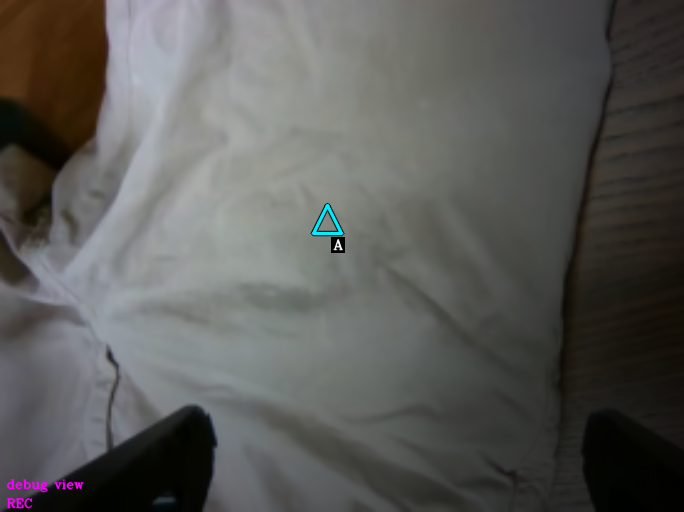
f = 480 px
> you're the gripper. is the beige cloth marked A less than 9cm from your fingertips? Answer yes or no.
No.
